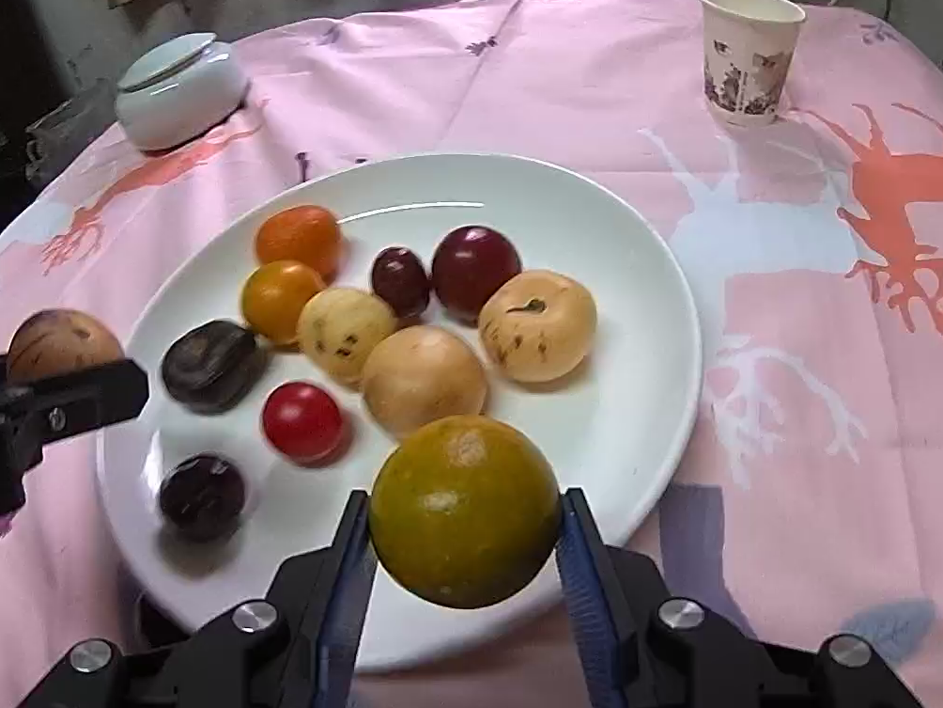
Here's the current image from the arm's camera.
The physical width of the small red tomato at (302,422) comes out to 0.033 m.
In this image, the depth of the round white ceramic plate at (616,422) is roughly 0.205 m.
